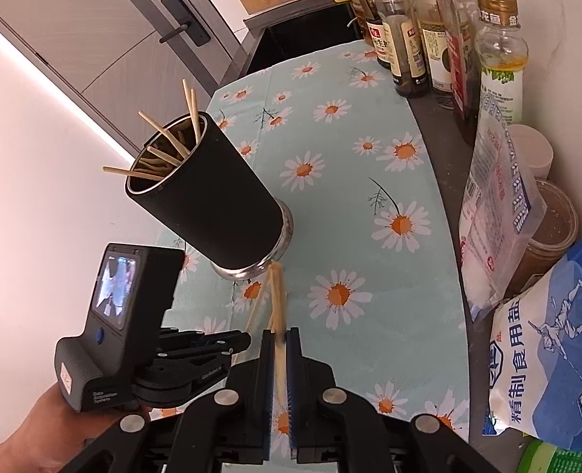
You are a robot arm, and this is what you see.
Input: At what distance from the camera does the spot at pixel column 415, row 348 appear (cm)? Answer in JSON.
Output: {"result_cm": 23.1}
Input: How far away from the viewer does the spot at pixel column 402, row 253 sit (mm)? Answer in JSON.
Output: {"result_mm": 283}
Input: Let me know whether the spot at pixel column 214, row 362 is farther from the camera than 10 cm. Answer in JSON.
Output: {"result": true}
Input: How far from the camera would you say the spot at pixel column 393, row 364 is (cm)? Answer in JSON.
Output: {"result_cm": 23.2}
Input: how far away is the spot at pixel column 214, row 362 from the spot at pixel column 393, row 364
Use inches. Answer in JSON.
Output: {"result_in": 5.9}
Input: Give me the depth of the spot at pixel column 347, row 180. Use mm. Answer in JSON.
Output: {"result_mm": 359}
